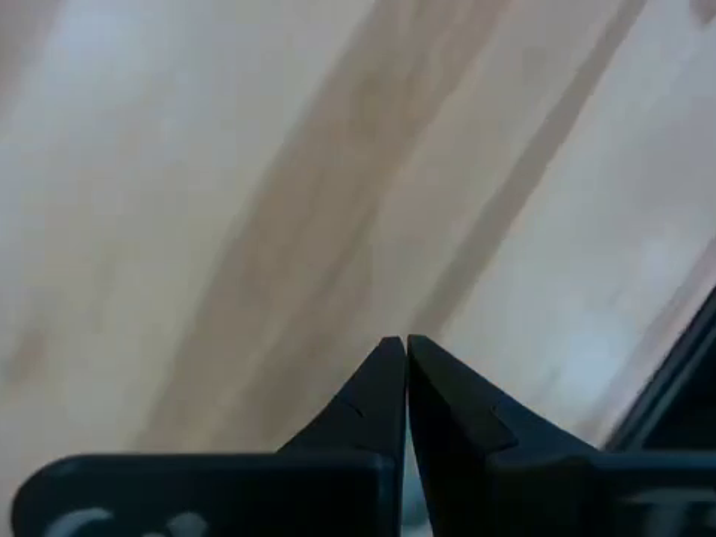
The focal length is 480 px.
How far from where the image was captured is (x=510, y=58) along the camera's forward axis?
209 millimetres

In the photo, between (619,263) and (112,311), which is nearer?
(112,311)

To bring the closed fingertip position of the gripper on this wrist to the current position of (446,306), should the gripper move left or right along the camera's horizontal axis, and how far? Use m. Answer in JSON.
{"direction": "right", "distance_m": 0.030}

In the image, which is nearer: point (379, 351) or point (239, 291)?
point (379, 351)

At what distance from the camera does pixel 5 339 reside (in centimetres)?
17.9

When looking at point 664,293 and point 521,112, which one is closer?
point 521,112

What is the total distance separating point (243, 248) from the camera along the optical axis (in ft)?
0.643

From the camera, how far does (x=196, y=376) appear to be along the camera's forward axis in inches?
7.89

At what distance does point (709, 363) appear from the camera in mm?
236

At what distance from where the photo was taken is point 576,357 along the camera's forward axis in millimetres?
246

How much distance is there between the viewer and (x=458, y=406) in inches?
2.84

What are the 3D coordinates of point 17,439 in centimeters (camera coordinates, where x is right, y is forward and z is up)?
(-13.4, 18.7, -6.7)

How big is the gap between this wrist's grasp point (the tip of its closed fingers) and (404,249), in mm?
107

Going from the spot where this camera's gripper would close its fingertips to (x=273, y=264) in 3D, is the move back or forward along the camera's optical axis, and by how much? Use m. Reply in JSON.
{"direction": "forward", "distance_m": 0.091}

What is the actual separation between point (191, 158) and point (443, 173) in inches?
4.10

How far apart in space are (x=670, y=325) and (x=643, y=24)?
15.1 cm

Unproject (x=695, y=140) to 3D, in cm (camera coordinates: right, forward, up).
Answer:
(17.1, 24.3, 6.5)

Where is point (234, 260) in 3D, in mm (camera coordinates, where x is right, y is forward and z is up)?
(-50, 196, 3)

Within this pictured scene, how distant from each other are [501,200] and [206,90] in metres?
0.133

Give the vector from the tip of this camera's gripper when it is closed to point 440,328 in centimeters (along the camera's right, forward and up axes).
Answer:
(2.8, 11.3, -0.8)

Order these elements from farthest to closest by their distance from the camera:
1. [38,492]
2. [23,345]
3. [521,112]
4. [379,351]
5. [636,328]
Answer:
[636,328] → [521,112] → [23,345] → [379,351] → [38,492]

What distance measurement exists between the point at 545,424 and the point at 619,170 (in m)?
0.209

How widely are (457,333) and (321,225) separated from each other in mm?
81

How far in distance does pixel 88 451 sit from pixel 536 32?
0.258 meters

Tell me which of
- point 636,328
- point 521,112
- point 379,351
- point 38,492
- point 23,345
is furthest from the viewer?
point 636,328

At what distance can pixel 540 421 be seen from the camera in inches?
2.64

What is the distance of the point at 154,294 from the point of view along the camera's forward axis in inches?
7.50
